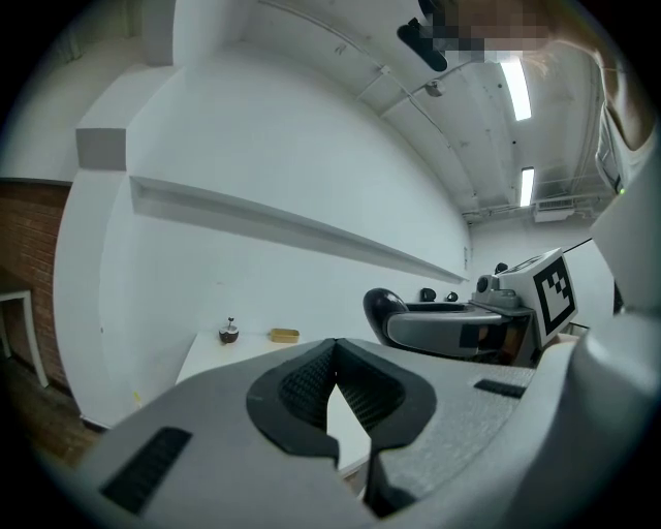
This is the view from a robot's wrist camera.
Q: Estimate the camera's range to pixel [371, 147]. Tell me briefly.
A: 1321 millimeters, roughly.
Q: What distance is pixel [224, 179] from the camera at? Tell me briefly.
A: I'd estimate 658 millimeters.
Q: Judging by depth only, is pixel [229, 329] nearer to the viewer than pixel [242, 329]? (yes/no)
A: Yes.
